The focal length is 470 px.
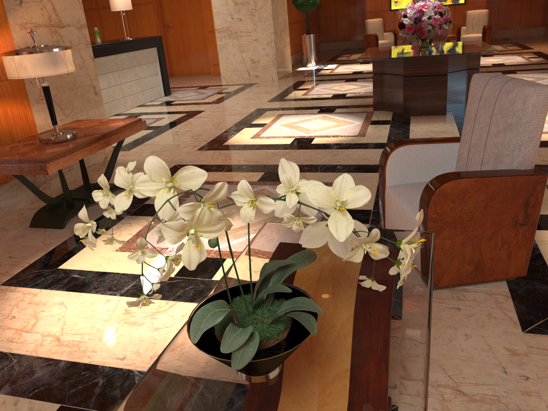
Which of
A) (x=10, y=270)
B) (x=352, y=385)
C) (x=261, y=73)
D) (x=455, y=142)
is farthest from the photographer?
(x=261, y=73)

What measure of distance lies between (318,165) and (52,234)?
2.32m

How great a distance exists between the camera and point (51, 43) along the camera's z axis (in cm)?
435

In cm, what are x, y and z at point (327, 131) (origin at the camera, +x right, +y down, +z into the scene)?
(63, -64, 559)

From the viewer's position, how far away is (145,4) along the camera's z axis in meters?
11.9

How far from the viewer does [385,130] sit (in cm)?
542

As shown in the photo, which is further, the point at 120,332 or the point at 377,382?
the point at 120,332

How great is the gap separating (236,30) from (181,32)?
8.88 feet

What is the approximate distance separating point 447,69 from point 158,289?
4.52m

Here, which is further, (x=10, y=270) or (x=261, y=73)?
(x=261, y=73)

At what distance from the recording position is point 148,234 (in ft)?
10.8

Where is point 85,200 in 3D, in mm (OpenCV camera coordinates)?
(-1502, 115, 3777)

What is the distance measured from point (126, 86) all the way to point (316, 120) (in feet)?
12.5

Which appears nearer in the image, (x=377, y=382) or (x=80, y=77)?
(x=377, y=382)

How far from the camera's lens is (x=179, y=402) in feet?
3.83

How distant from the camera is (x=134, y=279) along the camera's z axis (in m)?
2.73

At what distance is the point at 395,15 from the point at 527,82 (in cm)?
1234

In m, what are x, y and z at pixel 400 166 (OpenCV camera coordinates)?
(0.73, -0.12, 2.74)

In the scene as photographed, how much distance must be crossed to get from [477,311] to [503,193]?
21.8 inches

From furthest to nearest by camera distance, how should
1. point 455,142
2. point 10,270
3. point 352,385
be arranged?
point 10,270
point 455,142
point 352,385

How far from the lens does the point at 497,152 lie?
2.31 m

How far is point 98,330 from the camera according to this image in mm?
2301

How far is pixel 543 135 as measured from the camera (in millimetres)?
4678
